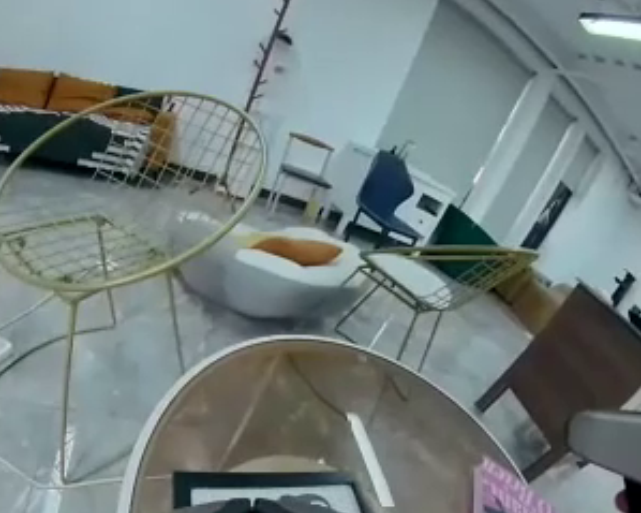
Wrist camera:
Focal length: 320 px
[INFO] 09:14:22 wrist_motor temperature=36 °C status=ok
[request] I'd like the distance from the camera to the point at (483,194). Measure in meters.
[reply] around 3.84 m
[request] Is the point at (217,91) more remote from the camera than the point at (103,327)? (Y/N)
[reply] Y
[request] How do the pink book at pixel (513,511) and the point at (101,116) compare, which is closer to the camera?
[reply] the pink book at pixel (513,511)
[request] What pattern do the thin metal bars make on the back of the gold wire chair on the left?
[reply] Grid
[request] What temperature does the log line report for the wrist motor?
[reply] The log line reports a wrist motor temperature of 36 °C.
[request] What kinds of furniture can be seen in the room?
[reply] Chairs, a round table, a sofa and a coat rack
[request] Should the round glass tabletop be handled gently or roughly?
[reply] Gently
[request] If you stretched a string from the pink book at pixel (513,511) straight to the point at (101,116), how long would it be, in meters?
[reply] around 2.86 m
